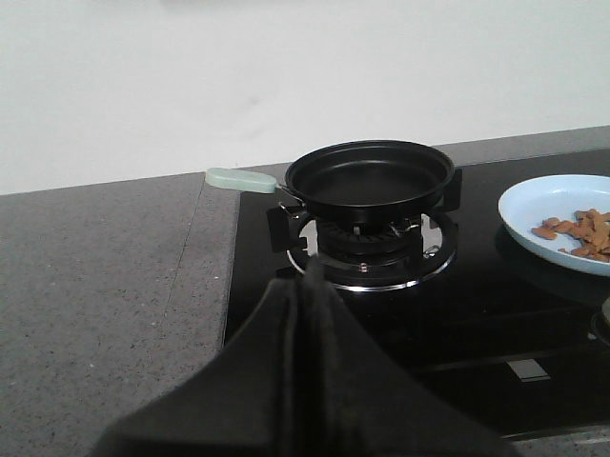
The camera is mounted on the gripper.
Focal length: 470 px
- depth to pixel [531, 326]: 0.38 meters.
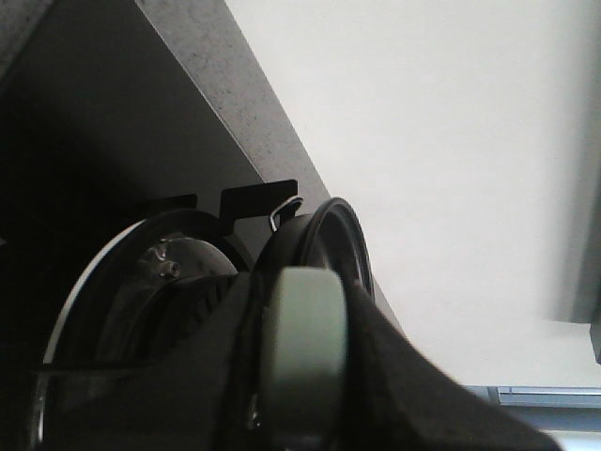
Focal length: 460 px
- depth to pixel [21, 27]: 0.19 meters.
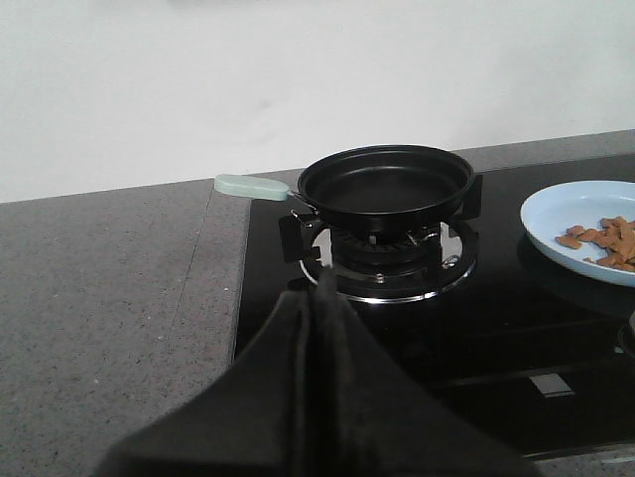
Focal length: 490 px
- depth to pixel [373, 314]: 0.42 meters.
